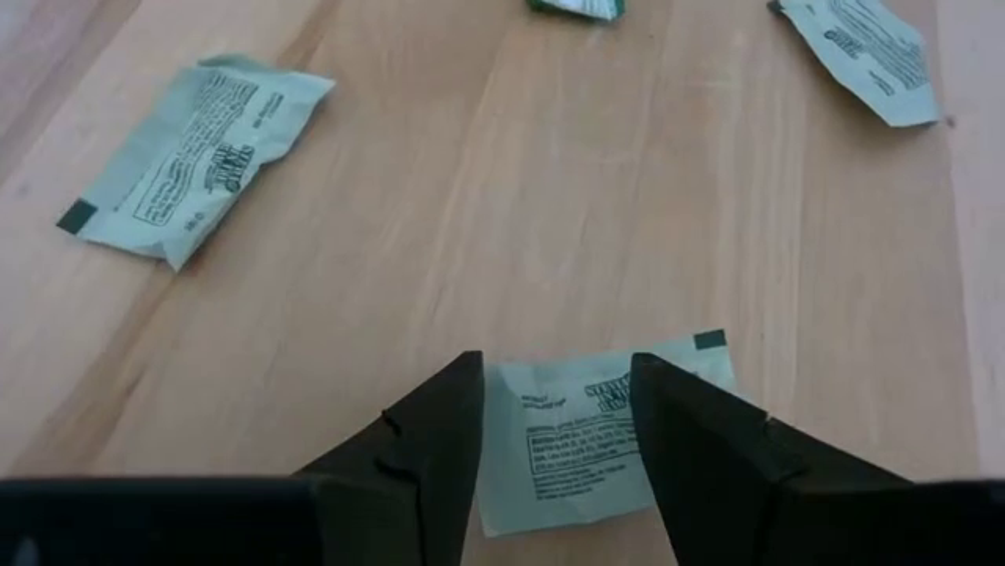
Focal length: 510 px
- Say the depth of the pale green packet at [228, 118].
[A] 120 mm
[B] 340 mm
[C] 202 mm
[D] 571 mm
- A
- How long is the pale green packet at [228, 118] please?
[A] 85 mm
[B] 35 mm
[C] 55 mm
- C
